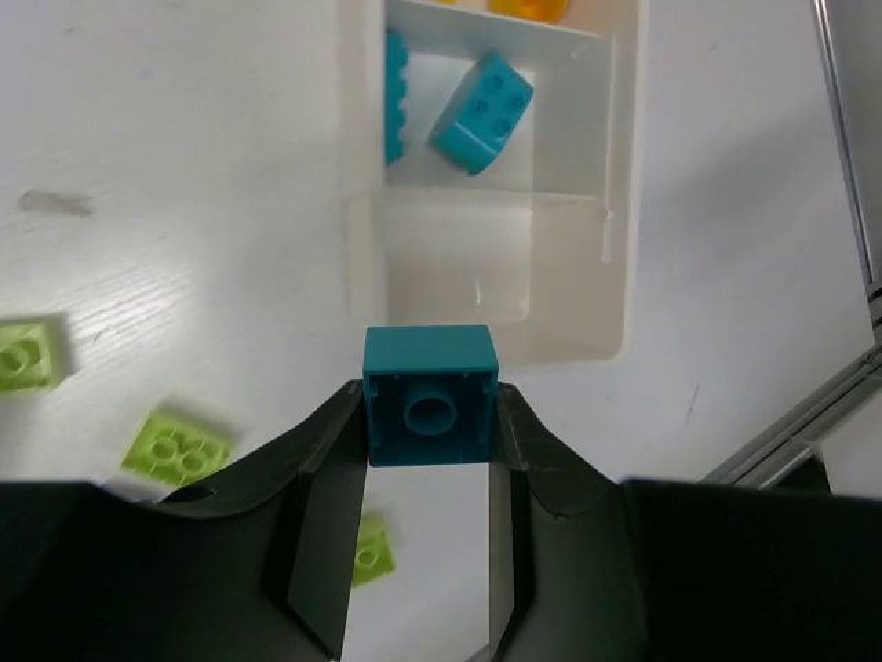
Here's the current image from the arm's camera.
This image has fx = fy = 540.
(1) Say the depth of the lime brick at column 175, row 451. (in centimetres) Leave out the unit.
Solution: 27.9
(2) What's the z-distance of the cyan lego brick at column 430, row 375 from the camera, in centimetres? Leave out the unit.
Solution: 12.9
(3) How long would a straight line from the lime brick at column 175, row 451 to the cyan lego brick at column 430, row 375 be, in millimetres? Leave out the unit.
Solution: 208
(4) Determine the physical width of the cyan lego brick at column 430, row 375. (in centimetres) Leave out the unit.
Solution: 3.1
